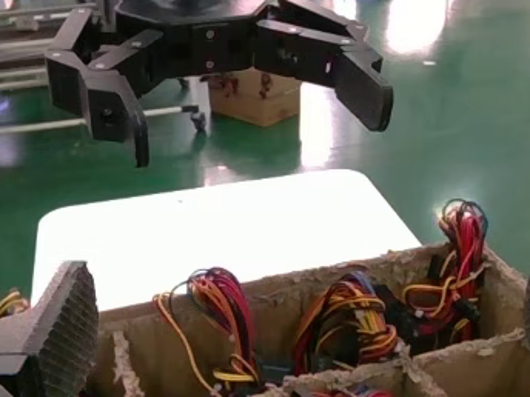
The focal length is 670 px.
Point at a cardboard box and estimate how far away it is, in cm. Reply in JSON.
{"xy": [251, 97], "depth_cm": 291.1}
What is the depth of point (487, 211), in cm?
239.2
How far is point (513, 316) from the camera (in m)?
0.48
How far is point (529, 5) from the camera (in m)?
4.49
